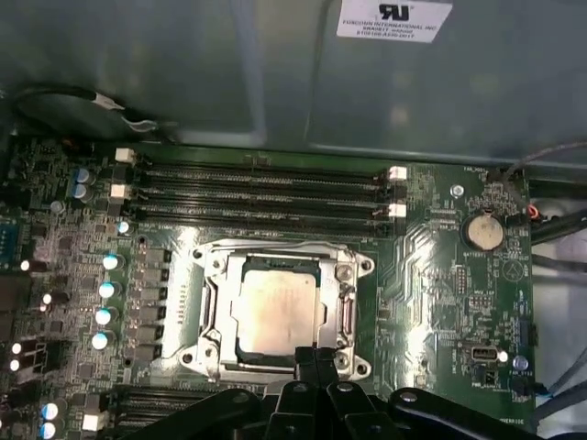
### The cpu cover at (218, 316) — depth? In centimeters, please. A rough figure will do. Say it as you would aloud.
Nineteen centimetres.

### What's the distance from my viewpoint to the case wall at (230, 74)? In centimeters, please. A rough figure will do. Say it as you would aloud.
Fourteen centimetres.

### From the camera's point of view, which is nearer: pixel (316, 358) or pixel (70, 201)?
Pixel (316, 358).

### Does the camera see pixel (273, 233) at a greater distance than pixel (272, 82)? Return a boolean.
True

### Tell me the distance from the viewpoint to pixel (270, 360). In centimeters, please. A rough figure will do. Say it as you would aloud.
Nineteen centimetres.

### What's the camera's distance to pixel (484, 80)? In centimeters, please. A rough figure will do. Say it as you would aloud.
Thirteen centimetres.

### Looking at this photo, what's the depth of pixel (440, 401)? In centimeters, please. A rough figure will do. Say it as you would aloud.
Eleven centimetres.

